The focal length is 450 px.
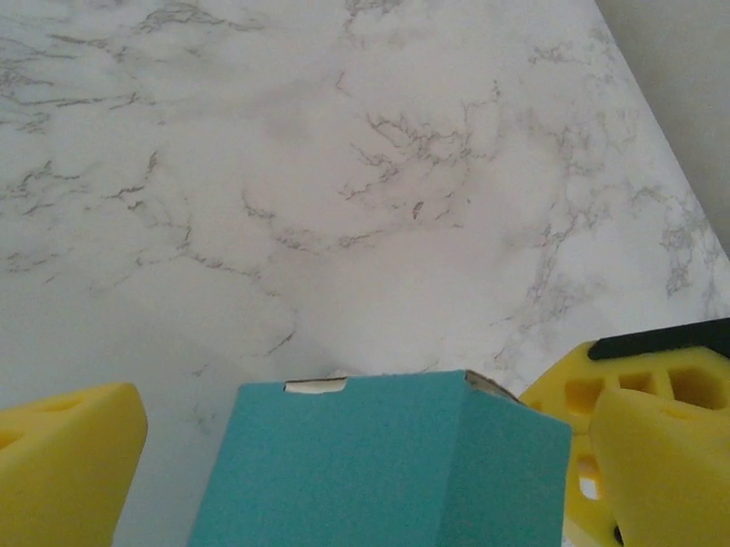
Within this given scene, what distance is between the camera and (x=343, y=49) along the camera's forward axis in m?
0.273

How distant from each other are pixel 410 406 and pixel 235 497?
86 mm

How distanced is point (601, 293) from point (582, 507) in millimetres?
306

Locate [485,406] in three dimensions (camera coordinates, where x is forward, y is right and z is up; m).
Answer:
(0.088, 0.024, -0.027)

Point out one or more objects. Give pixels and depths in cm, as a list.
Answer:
- box [376, 467]: 9.7 cm

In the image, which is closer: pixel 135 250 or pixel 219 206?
pixel 135 250

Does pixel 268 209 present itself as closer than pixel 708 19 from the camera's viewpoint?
Yes

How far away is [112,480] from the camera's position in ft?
0.278

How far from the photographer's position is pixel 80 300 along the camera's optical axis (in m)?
0.168

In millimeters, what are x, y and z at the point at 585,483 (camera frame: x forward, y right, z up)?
(105, 53, -51)

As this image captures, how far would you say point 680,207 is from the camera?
0.500 metres

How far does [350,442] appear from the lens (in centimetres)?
10.8

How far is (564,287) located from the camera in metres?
0.340

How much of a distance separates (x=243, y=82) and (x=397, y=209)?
10.8 centimetres

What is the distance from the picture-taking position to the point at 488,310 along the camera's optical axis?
0.945 ft

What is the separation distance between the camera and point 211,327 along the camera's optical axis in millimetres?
192

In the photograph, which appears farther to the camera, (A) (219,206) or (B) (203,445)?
(A) (219,206)

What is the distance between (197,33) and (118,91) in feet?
0.179
